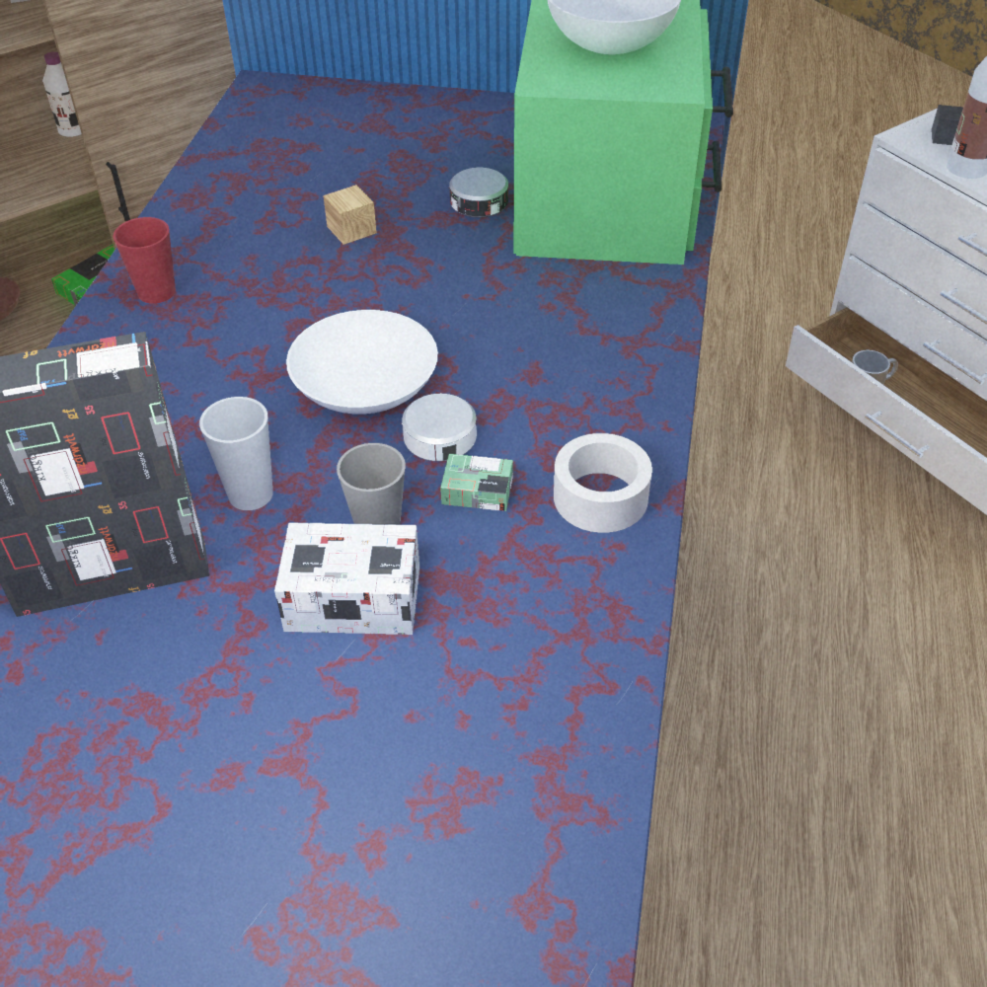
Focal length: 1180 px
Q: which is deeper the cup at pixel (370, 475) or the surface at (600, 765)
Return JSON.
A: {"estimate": "cup at pixel (370, 475)"}
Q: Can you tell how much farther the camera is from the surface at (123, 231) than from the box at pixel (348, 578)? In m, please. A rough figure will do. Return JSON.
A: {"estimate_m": 0.4}
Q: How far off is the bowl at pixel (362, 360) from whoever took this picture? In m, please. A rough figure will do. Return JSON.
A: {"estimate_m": 1.5}
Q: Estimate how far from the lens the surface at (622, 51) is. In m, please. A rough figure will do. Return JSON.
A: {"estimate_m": 1.5}
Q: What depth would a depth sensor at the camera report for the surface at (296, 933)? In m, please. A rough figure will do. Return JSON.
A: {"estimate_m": 1.0}
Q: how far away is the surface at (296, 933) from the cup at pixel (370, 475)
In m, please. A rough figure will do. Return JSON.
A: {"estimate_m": 0.5}
